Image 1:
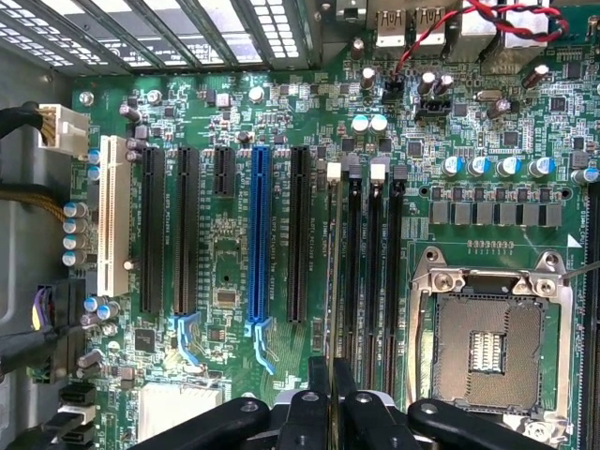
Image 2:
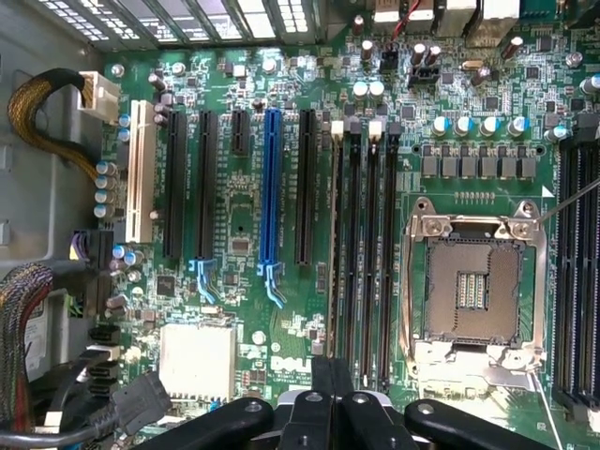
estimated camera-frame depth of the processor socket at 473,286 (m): 0.207
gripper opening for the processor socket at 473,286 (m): 0.078
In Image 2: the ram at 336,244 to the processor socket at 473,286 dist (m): 0.081
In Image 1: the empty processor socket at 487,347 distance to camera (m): 0.183
